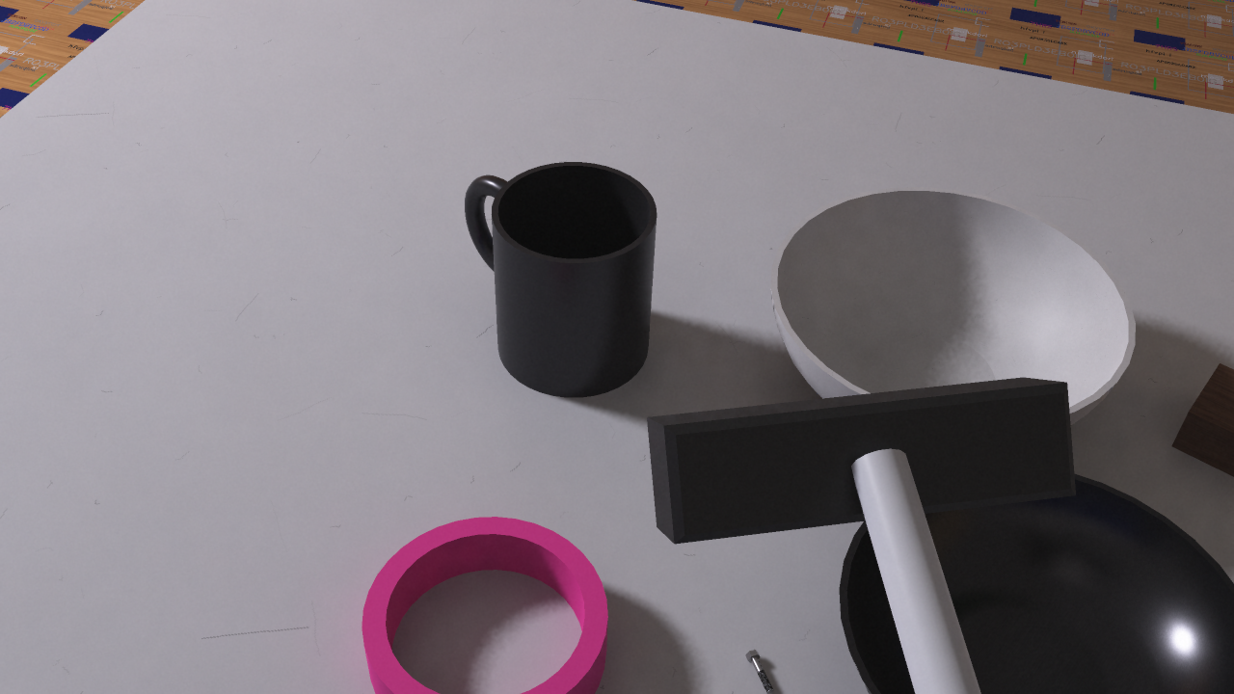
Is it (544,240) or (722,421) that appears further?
(544,240)

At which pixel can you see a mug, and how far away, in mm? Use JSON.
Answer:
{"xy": [566, 301], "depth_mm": 567}

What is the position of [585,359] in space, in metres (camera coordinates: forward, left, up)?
(0.592, 0.014, -0.006)

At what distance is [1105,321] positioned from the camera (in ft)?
1.958

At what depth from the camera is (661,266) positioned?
68.1 cm

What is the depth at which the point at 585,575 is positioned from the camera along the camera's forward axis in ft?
1.659

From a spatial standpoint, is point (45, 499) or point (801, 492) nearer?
point (801, 492)

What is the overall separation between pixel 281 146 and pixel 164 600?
0.318 m

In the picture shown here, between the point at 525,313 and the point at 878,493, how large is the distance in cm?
33.5

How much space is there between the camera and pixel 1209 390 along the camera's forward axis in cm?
59.2

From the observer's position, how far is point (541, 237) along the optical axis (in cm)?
62.8

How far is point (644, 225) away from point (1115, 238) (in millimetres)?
286

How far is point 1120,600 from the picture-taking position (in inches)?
20.44

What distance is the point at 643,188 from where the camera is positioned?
1.943 feet

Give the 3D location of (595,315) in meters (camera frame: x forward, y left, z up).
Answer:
(0.575, 0.010, 0.014)

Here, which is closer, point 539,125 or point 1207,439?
point 1207,439

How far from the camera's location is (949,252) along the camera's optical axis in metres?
0.653

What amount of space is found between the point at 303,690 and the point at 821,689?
200mm
